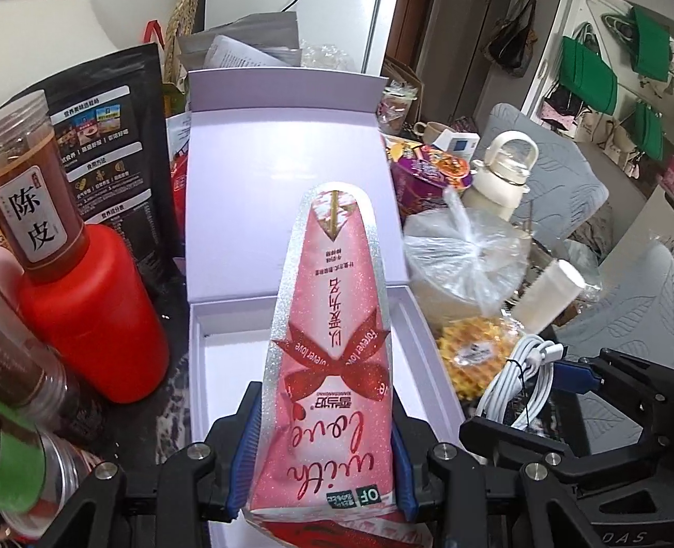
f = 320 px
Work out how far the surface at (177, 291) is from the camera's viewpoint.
33.8cm

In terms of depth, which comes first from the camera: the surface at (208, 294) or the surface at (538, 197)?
The surface at (208, 294)

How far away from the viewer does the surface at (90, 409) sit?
18.3cm

